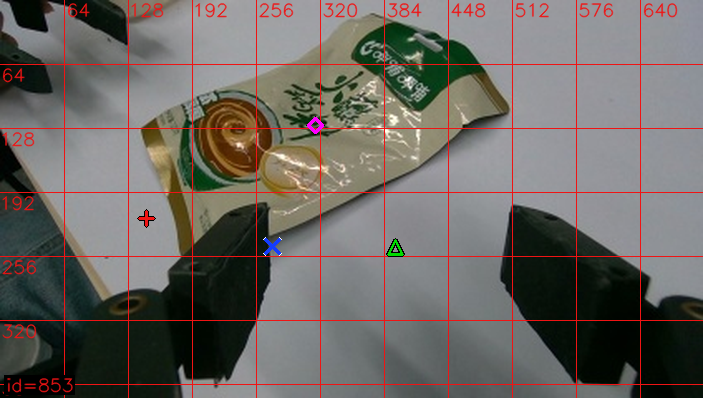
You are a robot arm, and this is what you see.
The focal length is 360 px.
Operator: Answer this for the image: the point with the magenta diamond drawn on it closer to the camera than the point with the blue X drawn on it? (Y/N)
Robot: N.
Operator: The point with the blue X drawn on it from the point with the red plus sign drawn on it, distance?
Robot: 8 cm.
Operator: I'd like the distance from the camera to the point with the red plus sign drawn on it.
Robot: 19 cm.
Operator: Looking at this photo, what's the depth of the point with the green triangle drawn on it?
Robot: 15 cm.
